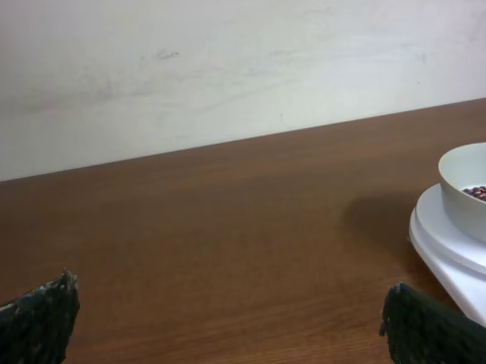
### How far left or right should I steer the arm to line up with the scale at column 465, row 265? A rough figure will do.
It's 0.19 metres to the right.

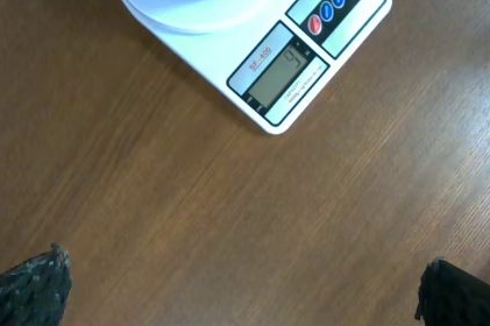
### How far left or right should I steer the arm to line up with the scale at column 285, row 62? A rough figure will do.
It's 0.03 metres to the right.

